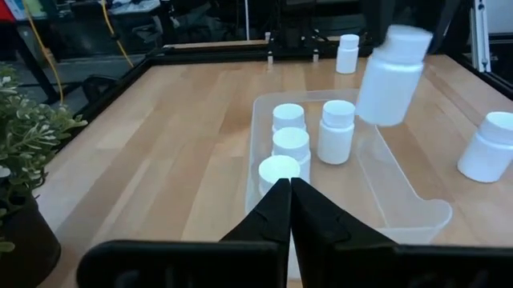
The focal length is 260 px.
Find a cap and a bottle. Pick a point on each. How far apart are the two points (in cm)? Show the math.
Cap: pixel (337, 108), depth ≈ 30.0 cm
Bottle: pixel (394, 67), depth ≈ 18.6 cm
Gap across the image ≈ 1.4 cm
Depth gap = 30.0 - 18.6 = 11.4 cm
Straight-line distance = √(gap across the image² + depth gap²) = √(1.4² + 11.4²) = 11.5 cm
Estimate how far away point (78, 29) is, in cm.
301.1
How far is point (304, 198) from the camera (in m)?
0.084
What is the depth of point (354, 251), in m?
0.044
